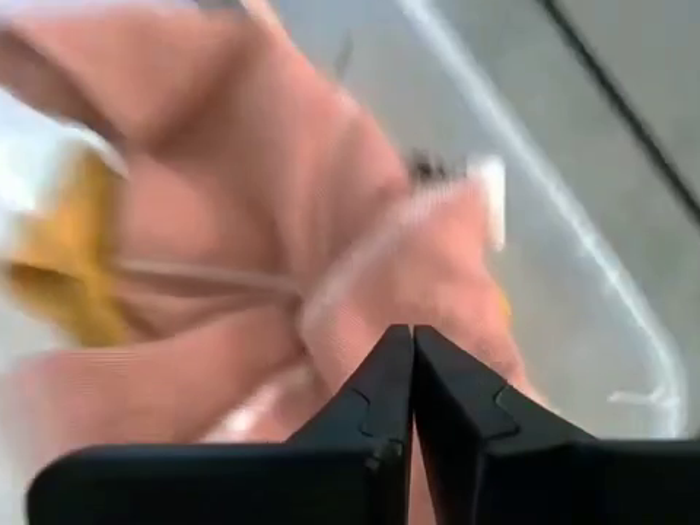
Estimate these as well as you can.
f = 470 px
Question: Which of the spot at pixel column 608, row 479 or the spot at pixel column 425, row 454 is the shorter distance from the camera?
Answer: The spot at pixel column 608, row 479.

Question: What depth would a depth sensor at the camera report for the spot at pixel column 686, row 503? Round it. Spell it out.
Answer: Three centimetres.

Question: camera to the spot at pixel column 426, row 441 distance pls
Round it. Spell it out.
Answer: Nine centimetres.

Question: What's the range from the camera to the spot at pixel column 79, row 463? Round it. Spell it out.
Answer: Four centimetres.

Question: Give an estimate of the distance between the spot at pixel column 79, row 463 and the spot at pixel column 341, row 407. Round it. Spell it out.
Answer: Four centimetres.

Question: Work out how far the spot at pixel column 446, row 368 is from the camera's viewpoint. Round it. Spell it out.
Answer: Eight centimetres.

